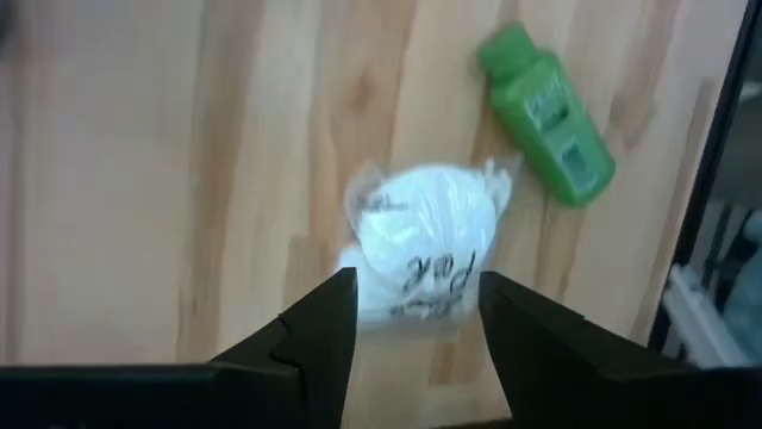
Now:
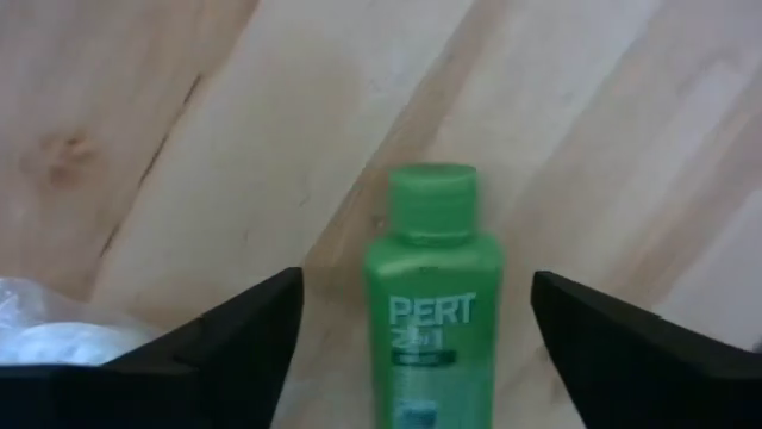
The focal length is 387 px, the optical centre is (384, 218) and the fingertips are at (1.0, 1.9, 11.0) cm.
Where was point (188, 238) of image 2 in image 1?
[426, 118]
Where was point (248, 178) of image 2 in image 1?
[443, 74]
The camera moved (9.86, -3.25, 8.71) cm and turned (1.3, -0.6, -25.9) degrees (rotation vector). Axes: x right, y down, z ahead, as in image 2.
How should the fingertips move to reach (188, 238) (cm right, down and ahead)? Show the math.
In image 1: (426, 118)
Lens distortion: small
Corrected for the turn = (426, 118) rotated by (-1.3, 0.6, 25.9) degrees = (467, 156)
Disparity in x = 467 - 188 = 279 px
Pixels from centre = 467 - 384 = 83 px
Depth = (focal length * move right - pixels from centre * move ahead) / disparity = (387 * 9.86 - 83 * 8.71) / 279 = (3815.82 - 722.93) / 279 = 3092.89 / 279 = 11.1 cm
Right of the camera = (x - centre x) * depth / focal length = (188 - 384) * 11.1 / 387 = -5.6 cm
Down from the camera = (y - centre y) * depth / focal length = (238 - 218) * 11.1 / 387 = 0.6 cm
Offset = (right, down, depth) - fingertips = (-5.6, 0.6, 11.1) - (1.0, 1.9, 11.0) = (-6.6, -1.3, 0.1) cm
Between the fingers? no
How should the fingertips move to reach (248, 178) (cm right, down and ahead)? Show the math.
In image 1: (443, 74)
Lens distortion: small
Corrected for the turn = (443, 74) rotated by (-1.3, 0.6, 25.9) degrees = (501, 124)
Disparity in x = 501 - 248 = 253 px
Pixels from centre = 501 - 384 = 117 px
Depth = (focal length * move right - pixels from centre * move ahead) / disparity = (387 * 9.86 - 117 * 8.71) / 253 = (3815.82 - 1019.07) / 253 = 2796.75 / 253 = 11.1 cm
Right of the camera = (x - centre x) * depth / focal length = (248 - 384) * 11.1 / 387 = -3.9 cm
Down from the camera = (y - centre y) * depth / focal length = (178 - 218) * 11.1 / 387 = -1.1 cm
Offset = (right, down, depth) - fingertips = (-3.9, -1.1, 11.1) - (1.0, 1.9, 11.0) = (-4.9, -3.0, 0.1) cm
Between the fingers? no
